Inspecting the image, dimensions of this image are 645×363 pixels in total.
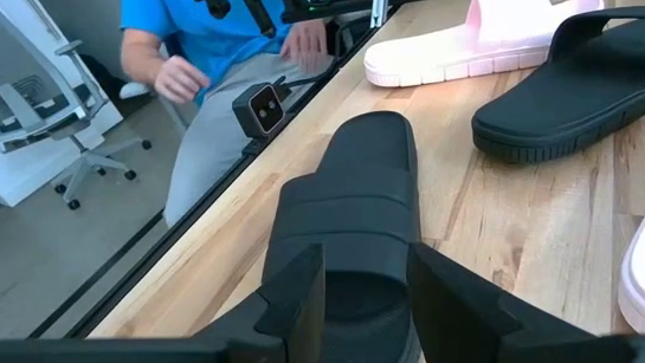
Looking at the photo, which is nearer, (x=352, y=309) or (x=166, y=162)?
(x=352, y=309)

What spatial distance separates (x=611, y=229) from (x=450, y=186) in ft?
0.342

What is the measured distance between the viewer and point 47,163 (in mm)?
2729

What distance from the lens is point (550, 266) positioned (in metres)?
0.209

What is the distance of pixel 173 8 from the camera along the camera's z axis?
37.62 inches

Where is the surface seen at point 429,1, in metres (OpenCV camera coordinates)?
(0.185, -0.311, 0.662)

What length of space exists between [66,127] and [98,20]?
1.679 m

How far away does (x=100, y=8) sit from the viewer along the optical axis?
3.197 meters

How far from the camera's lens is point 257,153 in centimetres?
42.0

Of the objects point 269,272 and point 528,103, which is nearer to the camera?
point 269,272

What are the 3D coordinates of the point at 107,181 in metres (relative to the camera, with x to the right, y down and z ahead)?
(-1.369, 0.002, 2.466)

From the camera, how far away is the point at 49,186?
2.722 metres

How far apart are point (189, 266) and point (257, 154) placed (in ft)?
0.498

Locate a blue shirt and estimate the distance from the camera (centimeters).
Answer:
[210, 50], 101.1 centimeters

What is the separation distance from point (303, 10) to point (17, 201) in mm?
2791

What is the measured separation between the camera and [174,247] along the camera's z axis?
1.100 feet

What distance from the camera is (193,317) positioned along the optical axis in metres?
0.266

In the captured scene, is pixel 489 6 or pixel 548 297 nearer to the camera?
pixel 548 297
